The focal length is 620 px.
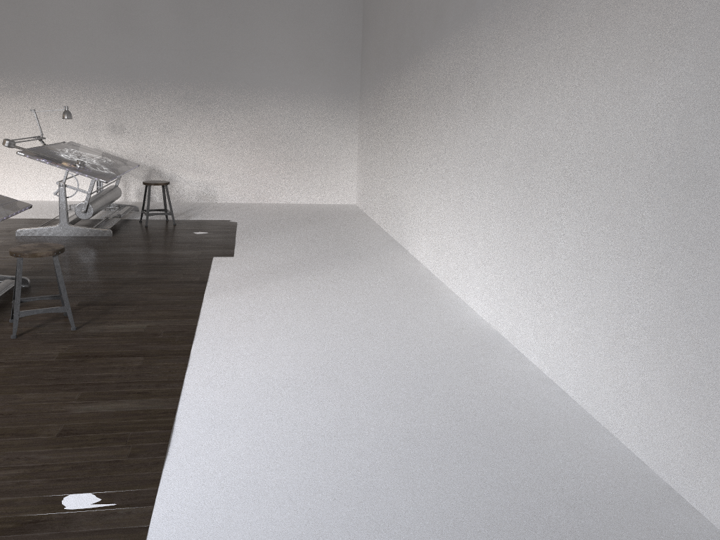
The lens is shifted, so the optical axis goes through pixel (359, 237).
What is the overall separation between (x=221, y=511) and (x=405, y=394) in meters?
1.25

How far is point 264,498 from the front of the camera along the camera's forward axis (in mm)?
2341

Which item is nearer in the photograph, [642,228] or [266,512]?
[266,512]

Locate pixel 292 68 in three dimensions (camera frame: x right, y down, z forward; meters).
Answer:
(-1.02, -2.54, 9.35)

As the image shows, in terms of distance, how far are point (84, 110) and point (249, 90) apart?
236cm

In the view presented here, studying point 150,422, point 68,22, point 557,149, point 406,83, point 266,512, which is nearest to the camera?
point 266,512

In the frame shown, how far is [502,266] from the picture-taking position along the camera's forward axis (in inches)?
165

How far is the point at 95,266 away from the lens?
18.3ft

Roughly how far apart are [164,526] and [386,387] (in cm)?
145

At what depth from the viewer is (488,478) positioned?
253 cm

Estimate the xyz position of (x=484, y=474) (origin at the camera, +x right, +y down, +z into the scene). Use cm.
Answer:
(51, 97, 256)

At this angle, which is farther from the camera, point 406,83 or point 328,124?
point 328,124

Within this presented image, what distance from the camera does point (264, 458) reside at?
2.61m

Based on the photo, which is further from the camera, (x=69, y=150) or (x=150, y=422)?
(x=69, y=150)

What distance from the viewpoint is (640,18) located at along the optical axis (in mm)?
2729

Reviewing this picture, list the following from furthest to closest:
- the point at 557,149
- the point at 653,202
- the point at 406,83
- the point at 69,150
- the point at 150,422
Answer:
the point at 69,150
the point at 406,83
the point at 557,149
the point at 150,422
the point at 653,202

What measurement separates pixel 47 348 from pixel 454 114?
346cm

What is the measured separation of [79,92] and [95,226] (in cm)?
287

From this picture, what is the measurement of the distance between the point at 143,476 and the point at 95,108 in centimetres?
771

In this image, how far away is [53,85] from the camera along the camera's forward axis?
8834 mm

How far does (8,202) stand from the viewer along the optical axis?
4731 millimetres

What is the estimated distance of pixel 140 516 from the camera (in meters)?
2.21

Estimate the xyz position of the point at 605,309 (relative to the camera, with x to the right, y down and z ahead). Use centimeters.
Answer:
(118, 34, 299)
